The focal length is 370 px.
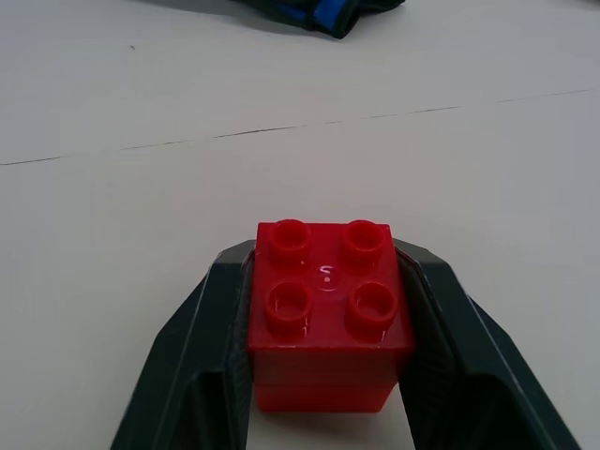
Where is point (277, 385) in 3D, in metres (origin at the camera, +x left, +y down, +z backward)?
(0.004, 0.035, -0.079)

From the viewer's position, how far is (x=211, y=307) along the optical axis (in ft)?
0.206

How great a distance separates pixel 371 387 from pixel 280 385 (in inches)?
0.77

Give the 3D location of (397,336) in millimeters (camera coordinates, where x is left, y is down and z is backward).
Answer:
(-19, 21, -69)

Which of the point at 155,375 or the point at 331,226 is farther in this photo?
the point at 331,226

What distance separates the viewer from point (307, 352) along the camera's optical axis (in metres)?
0.067

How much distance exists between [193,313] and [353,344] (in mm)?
29

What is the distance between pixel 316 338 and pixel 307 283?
0.040 ft

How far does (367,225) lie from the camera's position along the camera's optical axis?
0.265 ft

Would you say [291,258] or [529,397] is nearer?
[529,397]

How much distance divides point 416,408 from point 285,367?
2.6 cm

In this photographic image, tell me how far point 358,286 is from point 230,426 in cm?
3.3

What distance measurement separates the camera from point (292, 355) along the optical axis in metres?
0.069

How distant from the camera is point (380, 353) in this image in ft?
0.223

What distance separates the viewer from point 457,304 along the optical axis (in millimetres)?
64

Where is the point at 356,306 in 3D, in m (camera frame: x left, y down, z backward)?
(-0.012, 0.016, -0.071)

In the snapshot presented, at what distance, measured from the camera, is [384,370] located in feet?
0.240

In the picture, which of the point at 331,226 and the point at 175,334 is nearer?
the point at 175,334

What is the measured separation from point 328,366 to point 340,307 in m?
0.012

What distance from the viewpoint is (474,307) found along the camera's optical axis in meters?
0.063

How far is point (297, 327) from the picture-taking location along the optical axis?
0.067 metres
